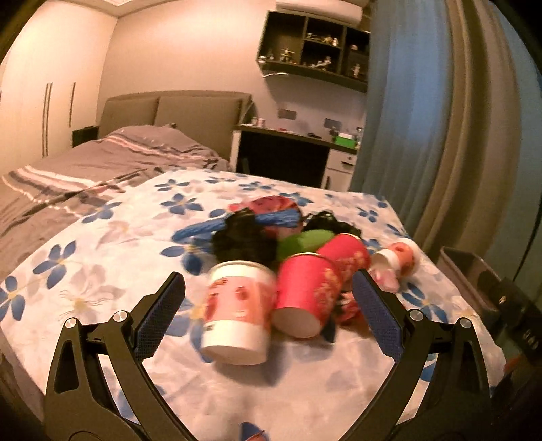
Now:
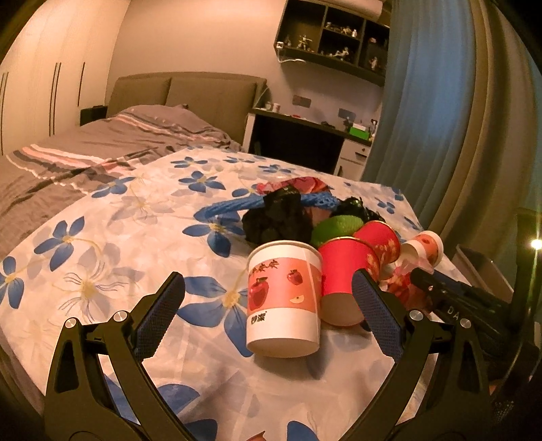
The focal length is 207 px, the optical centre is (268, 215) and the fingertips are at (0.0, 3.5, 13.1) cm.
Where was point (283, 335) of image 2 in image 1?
[226, 344]
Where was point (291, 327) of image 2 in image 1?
[234, 337]
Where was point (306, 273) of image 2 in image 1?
[252, 290]
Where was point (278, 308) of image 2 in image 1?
[224, 320]
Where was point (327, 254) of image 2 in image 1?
[285, 270]
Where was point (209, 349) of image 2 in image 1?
[175, 354]
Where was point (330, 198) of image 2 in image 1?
[291, 217]
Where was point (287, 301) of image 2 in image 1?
[232, 314]
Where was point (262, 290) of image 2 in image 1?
[213, 304]
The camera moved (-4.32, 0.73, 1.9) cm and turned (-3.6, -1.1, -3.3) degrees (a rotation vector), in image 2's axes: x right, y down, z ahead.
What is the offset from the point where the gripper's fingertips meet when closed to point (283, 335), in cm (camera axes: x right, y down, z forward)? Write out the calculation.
Same point in image 1: (226, 344)
Lens distortion: too large to triangulate
Depth by eye ≈ 11.7 cm
Right of the camera ≈ 0.9 cm
Down from the camera ≈ 7.7 cm
From the fingertips = (right, down, depth) − fingertips = (0.9, 7.7, 11.7) − (0.0, 3.5, 13.1) = (0.9, 4.2, -1.4) cm
Between the fingers? no
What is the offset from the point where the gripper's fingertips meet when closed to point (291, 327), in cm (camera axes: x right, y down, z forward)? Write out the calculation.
Same point in image 1: (234, 337)
Lens distortion: too large to triangulate
Depth by eye ≈ 12.1 cm
Right of the camera ≈ 1.5 cm
Down from the camera ≈ 7.3 cm
From the fingertips = (right, down, depth) − fingertips = (1.5, 7.3, 12.1) − (0.0, 3.5, 13.1) = (1.5, 3.8, -1.0) cm
Between the fingers? no
